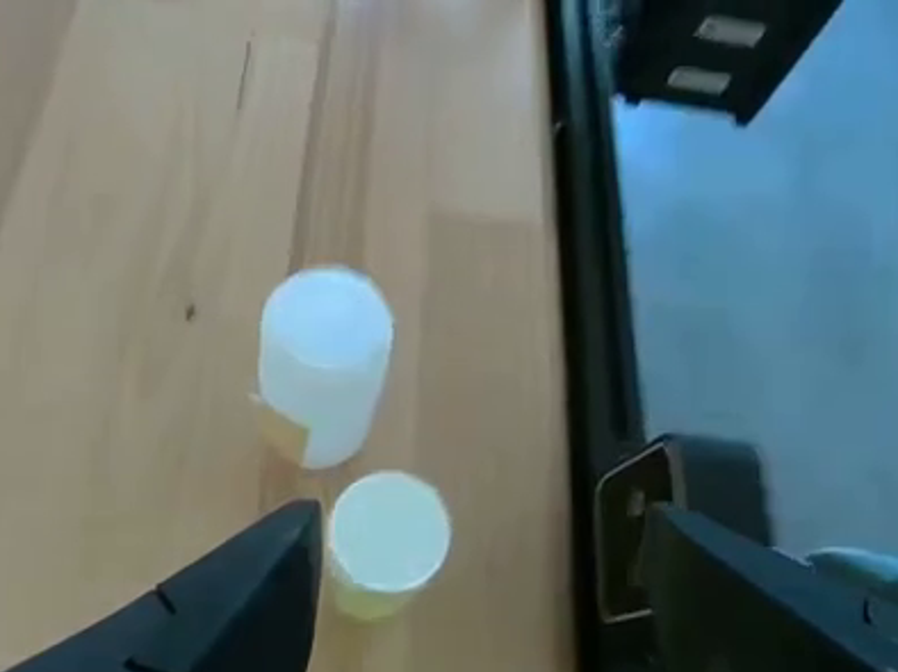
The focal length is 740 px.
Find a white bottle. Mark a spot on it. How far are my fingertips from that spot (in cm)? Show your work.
Where the fingertips would meet: pixel (483, 546), depth ≈ 11.0 cm
White bottle: pixel (324, 315), depth ≈ 17.8 cm
Ahead = object depth - fingertip depth = 17.8 - 11.0 = 6.8 cm
Right of the fingertips ≈ -3.2 cm
Down from the fingertips ≈ -4.4 cm
Distance = √(ahead² + right² + down²) = √(6.8² + (-3.2)² + (-4.4)²) = 8.7 cm
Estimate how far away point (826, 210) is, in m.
1.448
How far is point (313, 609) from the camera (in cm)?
10.1
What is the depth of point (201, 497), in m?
0.218
